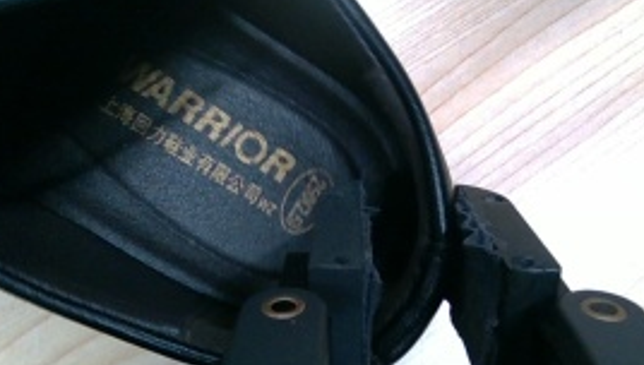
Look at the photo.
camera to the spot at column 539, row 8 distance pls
7.8 inches
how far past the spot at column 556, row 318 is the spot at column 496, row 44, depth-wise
4.8 inches
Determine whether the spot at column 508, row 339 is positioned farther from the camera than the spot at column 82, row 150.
No
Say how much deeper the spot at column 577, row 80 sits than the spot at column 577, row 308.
5.1 inches
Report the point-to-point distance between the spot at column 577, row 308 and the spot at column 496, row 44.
5.7 inches
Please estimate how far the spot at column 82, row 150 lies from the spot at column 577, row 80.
7.1 inches
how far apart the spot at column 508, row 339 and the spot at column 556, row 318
0.4 inches
